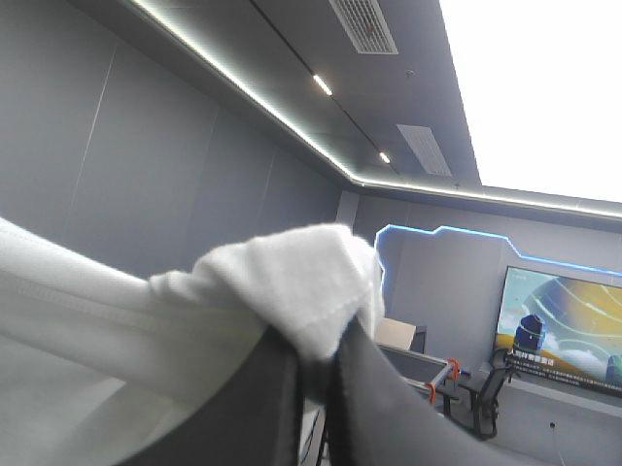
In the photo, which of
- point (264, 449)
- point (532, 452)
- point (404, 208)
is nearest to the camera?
point (264, 449)

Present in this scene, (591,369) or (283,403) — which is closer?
(283,403)

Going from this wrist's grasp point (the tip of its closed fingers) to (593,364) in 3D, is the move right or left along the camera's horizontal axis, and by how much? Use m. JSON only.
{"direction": "right", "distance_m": 2.509}

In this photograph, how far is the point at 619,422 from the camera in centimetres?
399.8

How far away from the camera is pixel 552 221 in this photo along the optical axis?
4888 millimetres

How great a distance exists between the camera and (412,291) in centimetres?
502.9

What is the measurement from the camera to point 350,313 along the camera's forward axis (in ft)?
0.356

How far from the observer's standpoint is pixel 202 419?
70 mm

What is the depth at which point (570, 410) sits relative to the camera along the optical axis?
4.131 meters

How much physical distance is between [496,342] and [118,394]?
4.939 metres

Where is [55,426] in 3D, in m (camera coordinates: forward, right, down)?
(0.146, -0.076, 0.065)

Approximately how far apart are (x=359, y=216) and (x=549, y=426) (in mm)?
2719

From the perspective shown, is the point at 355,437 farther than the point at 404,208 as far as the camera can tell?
No

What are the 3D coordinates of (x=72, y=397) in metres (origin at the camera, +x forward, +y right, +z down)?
(0.144, -0.070, 0.056)

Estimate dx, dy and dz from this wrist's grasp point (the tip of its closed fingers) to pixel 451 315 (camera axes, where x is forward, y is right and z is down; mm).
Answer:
(4693, 1415, 1014)

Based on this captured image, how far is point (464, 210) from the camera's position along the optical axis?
5.219 m

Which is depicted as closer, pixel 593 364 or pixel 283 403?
pixel 283 403

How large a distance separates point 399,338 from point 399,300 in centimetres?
127.1

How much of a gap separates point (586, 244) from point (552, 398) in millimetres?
1523

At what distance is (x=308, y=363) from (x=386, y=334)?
387.6 centimetres

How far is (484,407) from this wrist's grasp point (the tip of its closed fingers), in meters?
3.960

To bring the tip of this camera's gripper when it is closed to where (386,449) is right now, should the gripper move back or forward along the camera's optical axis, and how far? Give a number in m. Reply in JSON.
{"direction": "back", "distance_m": 0.060}

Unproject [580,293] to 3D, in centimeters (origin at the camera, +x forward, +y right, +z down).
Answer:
(455.0, 254.4, 78.3)

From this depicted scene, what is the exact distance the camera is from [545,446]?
13.391 feet

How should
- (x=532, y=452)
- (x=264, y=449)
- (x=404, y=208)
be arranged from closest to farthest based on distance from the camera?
(x=264, y=449) < (x=532, y=452) < (x=404, y=208)

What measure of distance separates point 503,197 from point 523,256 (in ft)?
2.047

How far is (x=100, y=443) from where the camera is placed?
0.480 feet
